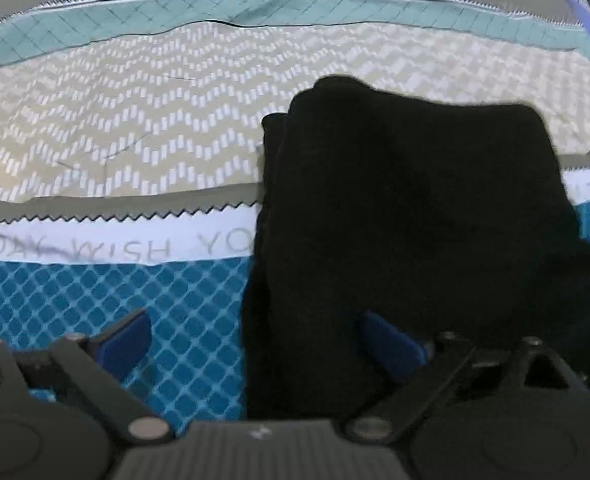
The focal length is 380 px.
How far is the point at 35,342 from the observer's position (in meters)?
0.17

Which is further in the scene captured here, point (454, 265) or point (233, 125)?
point (233, 125)

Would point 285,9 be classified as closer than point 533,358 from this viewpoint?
No

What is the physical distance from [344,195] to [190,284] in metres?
0.10

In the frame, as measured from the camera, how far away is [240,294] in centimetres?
21.4

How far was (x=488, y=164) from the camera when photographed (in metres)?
0.17

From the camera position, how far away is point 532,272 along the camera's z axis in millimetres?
153

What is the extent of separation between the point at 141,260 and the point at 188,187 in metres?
0.07

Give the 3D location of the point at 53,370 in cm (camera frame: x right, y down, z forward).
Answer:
(-6.0, 3.4, 7.8)

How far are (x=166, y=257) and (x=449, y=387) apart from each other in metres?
0.19

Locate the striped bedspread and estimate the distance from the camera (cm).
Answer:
[149, 121], 29.2 cm

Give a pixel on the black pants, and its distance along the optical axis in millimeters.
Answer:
(414, 203), 165 millimeters

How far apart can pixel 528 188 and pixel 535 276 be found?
0.154 ft

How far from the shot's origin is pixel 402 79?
1.194 ft

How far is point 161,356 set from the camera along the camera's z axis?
0.615 feet

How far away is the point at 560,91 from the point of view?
0.41 m

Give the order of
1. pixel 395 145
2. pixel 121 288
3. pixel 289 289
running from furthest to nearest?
1. pixel 121 288
2. pixel 395 145
3. pixel 289 289

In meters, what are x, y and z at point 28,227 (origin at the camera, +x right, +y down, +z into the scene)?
(-0.179, -0.008, 0.210)

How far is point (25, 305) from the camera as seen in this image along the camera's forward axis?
18.5cm
